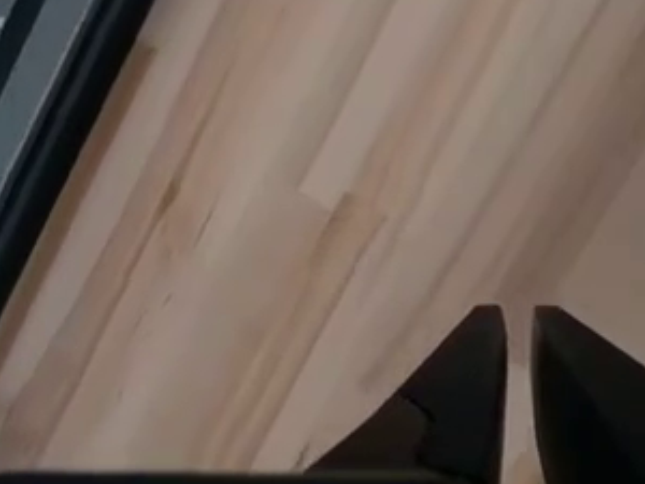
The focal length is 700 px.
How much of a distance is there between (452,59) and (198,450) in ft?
0.78

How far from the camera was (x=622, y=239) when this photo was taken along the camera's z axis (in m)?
0.29

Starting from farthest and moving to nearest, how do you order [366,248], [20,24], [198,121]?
[20,24] → [198,121] → [366,248]

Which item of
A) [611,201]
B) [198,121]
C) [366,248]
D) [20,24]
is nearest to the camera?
[611,201]

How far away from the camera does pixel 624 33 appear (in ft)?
0.97

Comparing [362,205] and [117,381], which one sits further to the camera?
[117,381]

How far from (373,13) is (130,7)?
0.14 metres

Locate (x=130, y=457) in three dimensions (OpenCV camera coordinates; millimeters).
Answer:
(-99, 114, 399)

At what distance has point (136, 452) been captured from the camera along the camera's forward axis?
1.302 feet

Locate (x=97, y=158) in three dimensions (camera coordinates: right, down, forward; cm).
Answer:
(-12.1, -4.7, 41.6)

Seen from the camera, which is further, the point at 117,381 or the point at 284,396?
the point at 117,381

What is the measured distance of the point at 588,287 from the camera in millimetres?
299

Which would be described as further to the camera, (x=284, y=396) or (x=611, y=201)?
(x=284, y=396)

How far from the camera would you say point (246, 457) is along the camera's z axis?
0.37 meters

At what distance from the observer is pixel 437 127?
1.091 ft

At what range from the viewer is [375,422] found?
0.07 m

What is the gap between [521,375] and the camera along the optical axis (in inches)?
12.23

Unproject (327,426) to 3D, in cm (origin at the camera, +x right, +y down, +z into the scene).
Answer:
(0.4, 9.1, 35.1)

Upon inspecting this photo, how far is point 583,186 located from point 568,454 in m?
0.24

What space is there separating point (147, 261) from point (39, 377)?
0.308 feet

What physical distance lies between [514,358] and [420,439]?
0.26 m

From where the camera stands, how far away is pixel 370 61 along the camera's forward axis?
34.9 cm

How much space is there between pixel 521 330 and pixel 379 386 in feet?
0.25
